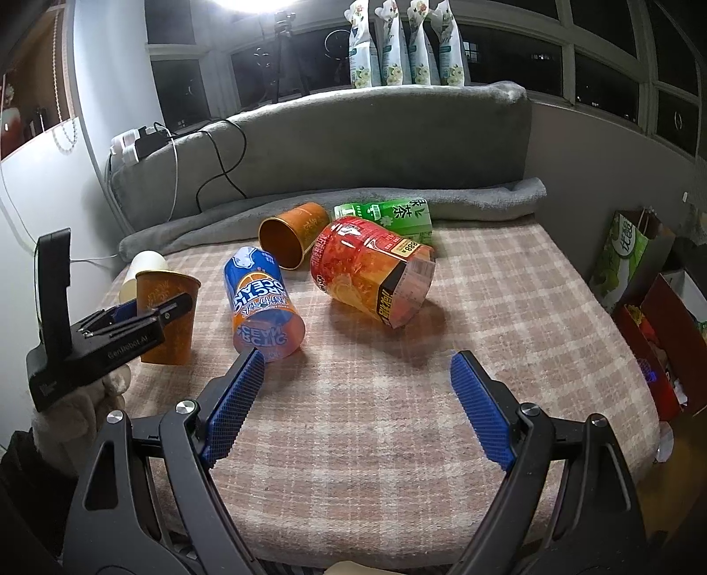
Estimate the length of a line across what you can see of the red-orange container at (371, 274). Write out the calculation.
Actual size ≈ 7.3 cm
Edge pixels: (354, 307), (387, 229)
Apparent size = √((387 - 354)² + (307 - 229)²) = 85 px
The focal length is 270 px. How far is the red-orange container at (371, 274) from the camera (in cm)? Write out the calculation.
Distance = focal length × actual size / apparent size = 270 × 7.3 / 85 = 23.2 cm
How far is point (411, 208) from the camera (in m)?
0.313
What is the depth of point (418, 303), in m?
0.255
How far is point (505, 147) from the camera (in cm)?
34.9
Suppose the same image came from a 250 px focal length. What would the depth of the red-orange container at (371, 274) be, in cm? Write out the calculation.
Distance = focal length × actual size / apparent size = 250 × 7.3 / 85 = 21.5 cm
